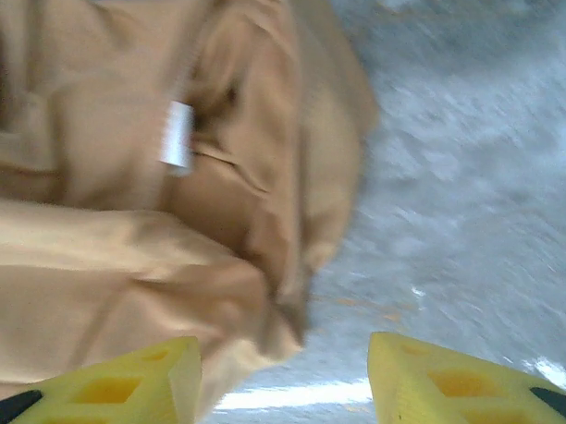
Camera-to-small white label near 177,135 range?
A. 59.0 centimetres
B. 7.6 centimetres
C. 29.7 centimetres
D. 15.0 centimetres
D.
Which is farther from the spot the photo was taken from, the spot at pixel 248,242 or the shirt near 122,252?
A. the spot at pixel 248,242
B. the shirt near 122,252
A.
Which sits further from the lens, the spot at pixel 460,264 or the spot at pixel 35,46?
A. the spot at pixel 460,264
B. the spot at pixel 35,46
B.
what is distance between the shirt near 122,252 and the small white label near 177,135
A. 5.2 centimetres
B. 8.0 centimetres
A.
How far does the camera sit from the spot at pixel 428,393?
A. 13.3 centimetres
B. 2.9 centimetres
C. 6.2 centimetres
C.
